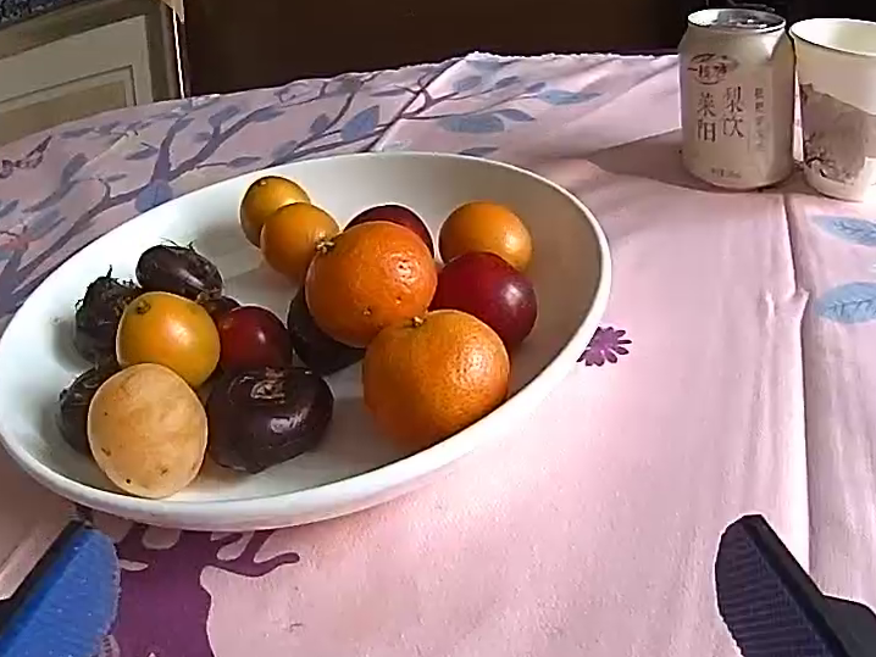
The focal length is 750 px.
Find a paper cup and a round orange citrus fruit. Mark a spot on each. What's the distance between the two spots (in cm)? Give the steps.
Paper cup: pixel (852, 70), depth ≈ 30.1 cm
Round orange citrus fruit: pixel (431, 372), depth ≈ 21.8 cm
Gap in the image plane ≈ 24.1 cm
Depth gap = 30.1 − 21.8 = 8.3 cm
Distance = √(gap in the image plane² + depth gap²) = √(24.1² + 8.3²) = 25.5 cm
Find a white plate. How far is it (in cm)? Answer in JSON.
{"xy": [208, 224], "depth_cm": 38.9}
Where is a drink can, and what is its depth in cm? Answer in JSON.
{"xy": [736, 54], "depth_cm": 33.6}
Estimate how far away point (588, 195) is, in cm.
39.2
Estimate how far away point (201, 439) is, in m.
0.23
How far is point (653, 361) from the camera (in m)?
0.27
